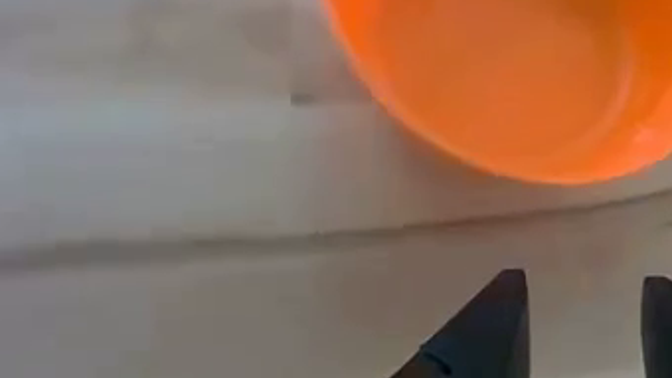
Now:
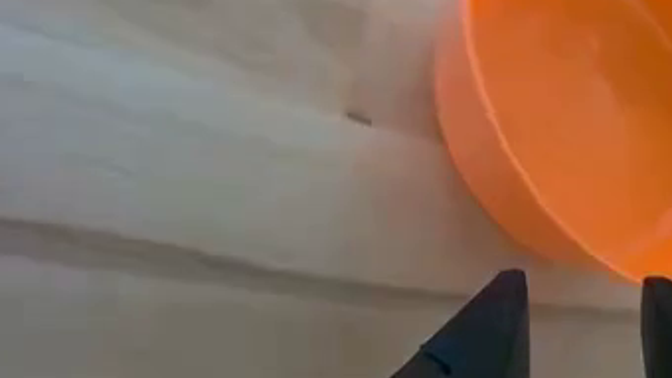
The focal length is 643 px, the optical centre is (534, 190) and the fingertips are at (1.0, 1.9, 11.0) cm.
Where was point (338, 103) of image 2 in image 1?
[285, 95]
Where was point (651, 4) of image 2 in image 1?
out of view
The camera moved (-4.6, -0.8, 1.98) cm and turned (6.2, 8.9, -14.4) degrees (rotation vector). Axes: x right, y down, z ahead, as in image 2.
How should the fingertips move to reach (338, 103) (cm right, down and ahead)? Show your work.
Match in image 1: (285, 95)
Lens distortion: small
With the camera's turn undone = (285, 95) rotated by (-6.2, -8.9, 14.4) degrees = (193, 85)
Disparity in x = 193 - 338 = -145 px
Pixels from centre = 193 - 534 = -341 px
Depth = (focal length * move right - pixels from centre * move ahead) / disparity = (643 * (-4.6) - (-341) * 1.98) / (-145) = (-2957.8 - (-675.18)) / (-145) = -2282.62 / (-145) = 15.7 cm
Right of the camera = (x - centre x) * depth / focal length = (338 - 534) * 15.7 / 643 = -4.8 cm
Down from the camera = (y - centre y) * depth / focal length = (103 - 190) * 15.7 / 643 = -2.1 cm
From the fingertips = (right, down, depth) - fingertips = (-4.8, -2.1, 15.7) - (1.0, 1.9, 11.0) = (-5.8, -4.0, 4.7) cm
Between the fingers? no
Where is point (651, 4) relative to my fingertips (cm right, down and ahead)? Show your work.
Match in image 1: out of view, so can't triangulate
Estimated depth: about 20.2 cm
Right of the camera = (x - centre x) * depth / focal length = (651 - 534) * 20.2 / 643 = 3.7 cm
Down from the camera = (y - centre y) * depth / focal length = (4 - 190) * 20.2 / 643 = -5.8 cm
From the fingertips = (right, down, depth) - fingertips = (3.7, -5.8, 20.2) - (1.0, 1.9, 11.0) = (2.7, -7.7, 9.2) cm
Between the fingers? no
